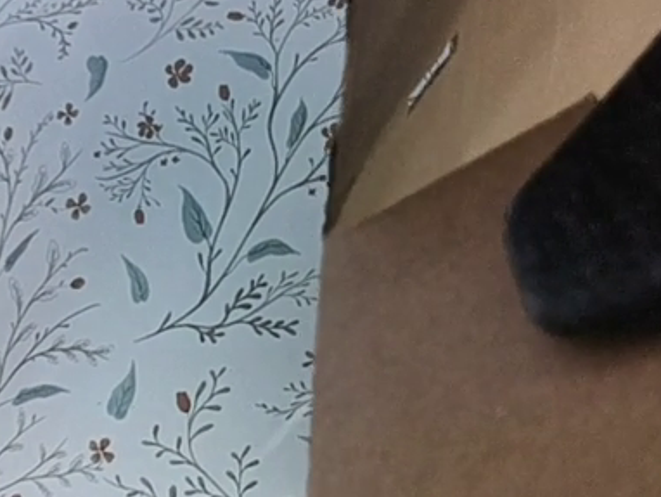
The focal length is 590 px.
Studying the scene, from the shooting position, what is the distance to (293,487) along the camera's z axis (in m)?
0.296

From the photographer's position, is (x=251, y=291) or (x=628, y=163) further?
(x=251, y=291)

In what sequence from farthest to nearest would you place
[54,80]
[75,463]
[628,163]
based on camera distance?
[54,80] → [75,463] → [628,163]

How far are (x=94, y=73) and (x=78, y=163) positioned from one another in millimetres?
54

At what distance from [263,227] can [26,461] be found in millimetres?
187

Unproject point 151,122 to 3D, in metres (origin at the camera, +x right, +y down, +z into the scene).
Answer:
(-0.100, -0.070, 0.313)

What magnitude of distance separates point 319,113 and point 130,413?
193 mm

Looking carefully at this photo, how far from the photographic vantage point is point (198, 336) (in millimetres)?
301

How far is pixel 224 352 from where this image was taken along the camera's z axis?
0.301 m

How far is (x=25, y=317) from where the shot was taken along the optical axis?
293 mm

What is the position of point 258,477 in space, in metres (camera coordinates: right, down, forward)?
(-0.038, 0.121, 0.295)

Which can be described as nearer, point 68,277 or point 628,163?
point 628,163

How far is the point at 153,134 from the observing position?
31.2cm

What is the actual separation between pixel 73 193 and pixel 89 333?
77 mm

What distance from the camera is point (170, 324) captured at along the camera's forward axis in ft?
0.986

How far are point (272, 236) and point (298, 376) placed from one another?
75 mm

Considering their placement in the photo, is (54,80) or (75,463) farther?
(54,80)

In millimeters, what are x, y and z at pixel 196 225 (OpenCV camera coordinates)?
(-71, -12, 308)

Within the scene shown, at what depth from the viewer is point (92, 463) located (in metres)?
0.287

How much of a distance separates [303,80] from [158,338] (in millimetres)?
163

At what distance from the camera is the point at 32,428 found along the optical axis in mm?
286

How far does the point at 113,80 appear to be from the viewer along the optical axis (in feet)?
1.029

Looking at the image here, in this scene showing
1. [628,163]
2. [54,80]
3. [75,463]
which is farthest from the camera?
[54,80]
